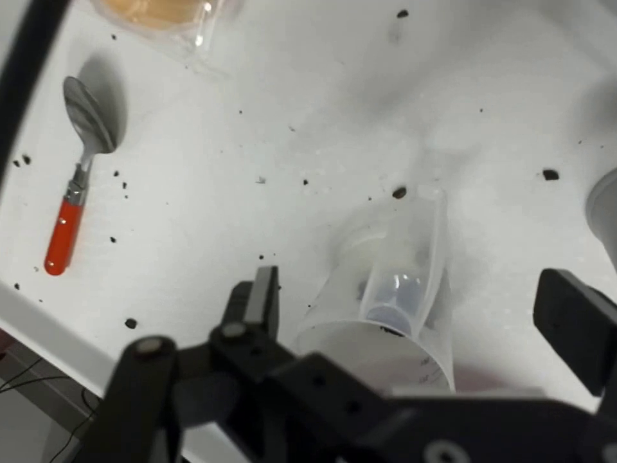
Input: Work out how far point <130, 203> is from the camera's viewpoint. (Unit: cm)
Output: About 33.0 centimeters.
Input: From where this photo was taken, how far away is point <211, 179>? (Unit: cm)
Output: About 29.6 centimeters.
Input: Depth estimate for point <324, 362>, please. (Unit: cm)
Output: About 9.7 centimeters.
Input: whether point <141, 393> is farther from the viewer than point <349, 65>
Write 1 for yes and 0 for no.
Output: 0
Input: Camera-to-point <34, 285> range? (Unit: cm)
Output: About 41.8 centimeters.
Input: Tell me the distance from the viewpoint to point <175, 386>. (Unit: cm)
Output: About 10.0 centimeters.
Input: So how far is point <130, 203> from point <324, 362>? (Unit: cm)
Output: About 26.9 centimeters.
